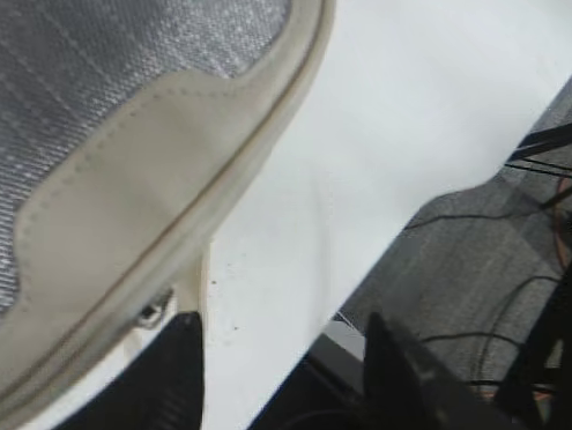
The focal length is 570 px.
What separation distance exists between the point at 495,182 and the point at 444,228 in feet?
0.505

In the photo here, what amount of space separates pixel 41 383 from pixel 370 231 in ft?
0.687

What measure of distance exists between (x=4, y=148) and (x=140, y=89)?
31mm

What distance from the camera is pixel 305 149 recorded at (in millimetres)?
293

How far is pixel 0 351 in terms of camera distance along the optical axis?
0.117 m

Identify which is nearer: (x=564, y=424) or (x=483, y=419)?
(x=483, y=419)

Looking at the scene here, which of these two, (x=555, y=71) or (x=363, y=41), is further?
(x=555, y=71)

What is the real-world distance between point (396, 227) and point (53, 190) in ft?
0.719

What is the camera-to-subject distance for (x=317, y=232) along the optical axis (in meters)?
0.293

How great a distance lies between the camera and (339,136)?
11.87 inches

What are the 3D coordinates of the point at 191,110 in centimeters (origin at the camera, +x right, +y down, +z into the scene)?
(-2.2, -2.5, 13.2)

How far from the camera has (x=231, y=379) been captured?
27.1cm

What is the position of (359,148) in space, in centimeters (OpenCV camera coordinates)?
(4.0, -3.6, 30.6)

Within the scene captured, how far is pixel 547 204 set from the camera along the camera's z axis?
1.176 meters

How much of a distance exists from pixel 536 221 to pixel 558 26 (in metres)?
0.891

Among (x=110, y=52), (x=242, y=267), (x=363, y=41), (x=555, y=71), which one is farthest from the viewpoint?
(x=555, y=71)

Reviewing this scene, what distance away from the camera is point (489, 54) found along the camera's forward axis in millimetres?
342

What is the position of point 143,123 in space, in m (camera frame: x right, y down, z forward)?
(-0.032, -0.021, 0.128)

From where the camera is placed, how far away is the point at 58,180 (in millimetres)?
121

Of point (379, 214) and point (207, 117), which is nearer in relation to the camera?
point (207, 117)

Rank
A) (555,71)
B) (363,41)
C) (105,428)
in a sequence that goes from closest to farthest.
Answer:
(105,428) < (363,41) < (555,71)

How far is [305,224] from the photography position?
29.1 cm

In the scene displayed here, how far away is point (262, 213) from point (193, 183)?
15.0 cm
